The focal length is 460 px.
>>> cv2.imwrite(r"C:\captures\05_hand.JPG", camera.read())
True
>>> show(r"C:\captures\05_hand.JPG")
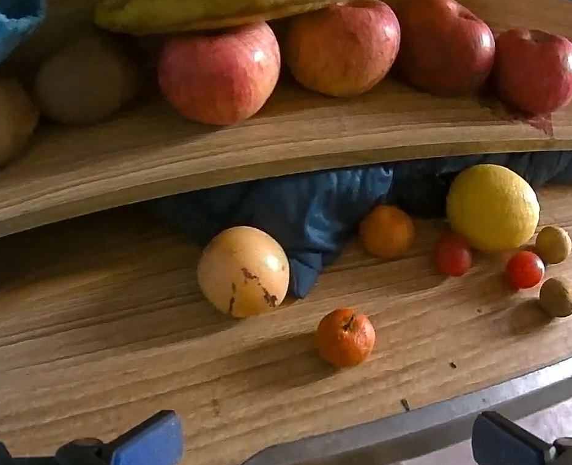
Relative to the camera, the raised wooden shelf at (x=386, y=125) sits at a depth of 250 millimetres.
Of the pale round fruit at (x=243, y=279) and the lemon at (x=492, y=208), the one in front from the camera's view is the pale round fruit.
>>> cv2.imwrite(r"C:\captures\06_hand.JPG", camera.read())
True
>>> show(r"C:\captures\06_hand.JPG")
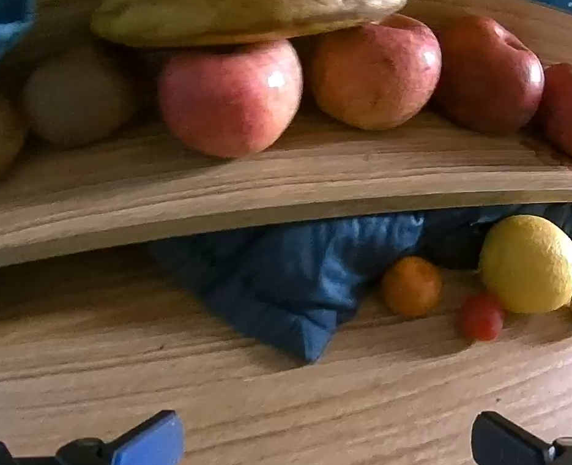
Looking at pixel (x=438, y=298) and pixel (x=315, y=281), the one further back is pixel (x=438, y=298).
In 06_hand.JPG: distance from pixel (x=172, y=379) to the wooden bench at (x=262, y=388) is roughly 44 millimetres
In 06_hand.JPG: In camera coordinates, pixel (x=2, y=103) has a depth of 180 millimetres.
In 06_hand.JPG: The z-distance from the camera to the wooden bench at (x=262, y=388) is 204 millimetres.
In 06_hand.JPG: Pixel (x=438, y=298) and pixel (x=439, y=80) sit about 122 millimetres from each other.
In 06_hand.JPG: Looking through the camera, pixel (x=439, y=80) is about 226 millimetres away.
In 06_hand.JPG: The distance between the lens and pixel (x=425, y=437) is 191 millimetres.
